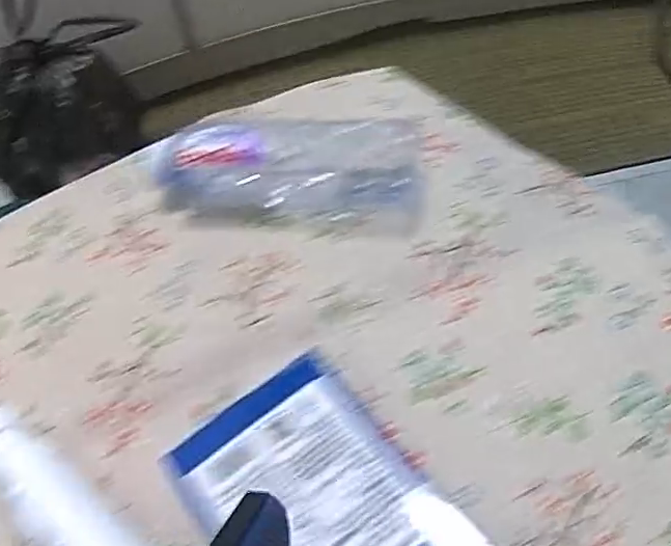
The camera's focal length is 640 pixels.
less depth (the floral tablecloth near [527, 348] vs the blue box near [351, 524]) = blue box
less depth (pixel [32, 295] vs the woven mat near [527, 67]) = pixel [32, 295]
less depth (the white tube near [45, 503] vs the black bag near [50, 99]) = white tube
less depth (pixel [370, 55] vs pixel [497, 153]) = pixel [497, 153]
